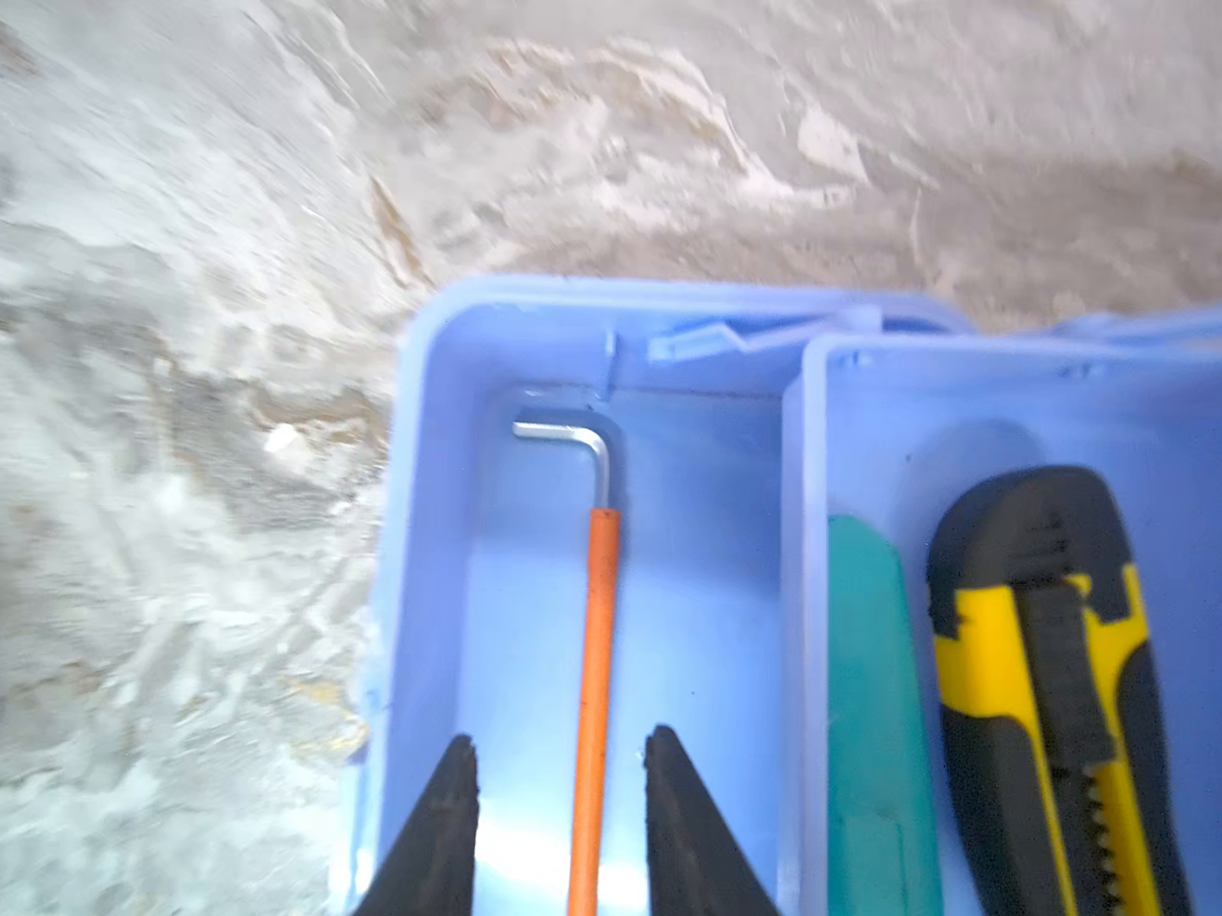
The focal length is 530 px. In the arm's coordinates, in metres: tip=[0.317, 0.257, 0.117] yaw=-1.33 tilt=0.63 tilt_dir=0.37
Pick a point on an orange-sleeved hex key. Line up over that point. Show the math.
Orange-sleeved hex key: at (596, 653)
Going straight down, the gripper lands at: (570, 652)
Error right in the image ~ 0.010 m
Error up in the image ~ 0.002 m
Image right, in the arm's axes = (cos(yaw), sin(yaw)) = (cos(-1.33), sin(-1.33)) = (0.238, -0.971)
Image up, in the arm's axes = (-sin(yaw), cos(yaw)) = (0.971, 0.238)
Move = error right * image right + error up * image up = 0.010 * (0.238, -0.971) + 0.002 * (0.971, 0.238) = (0.004, -0.009) m
Target = tip + move = (0.317, 0.257) + (0.004, -0.009) = (0.321, 0.248) m
Distance to move = sqrt(0.004**2 + (-0.009)**2) = 0.010 m
Lined up already (within 0.02 m)? 0.010 < 0.02, so yes
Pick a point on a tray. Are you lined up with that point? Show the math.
Tray: at (808, 489)
Going straight down, the gripper lands at: (570, 652)
Error right in the image ~ 0.052 m
Error up in the image ~ 0.047 m
Image right, in the arm's axes = (cos(yaw), sin(yaw)) = (cos(-1.33), sin(-1.33)) = (0.238, -0.971)
Image up, in the arm's axes = (-sin(yaw), cos(yaw)) = (0.971, 0.238)
Move = error right * image right + error up * image up = 0.052 * (0.238, -0.971) + 0.047 * (0.971, 0.238) = (0.058, -0.039) m
Target = tip + move = (0.317, 0.257) + (0.058, -0.039) = (0.375, 0.218) m
Distance to move = sqrt(0.058**2 + (-0.039)**2) = 0.070 m
Lined up (within 0.02 m)? 0.070 >= 0.02, so no
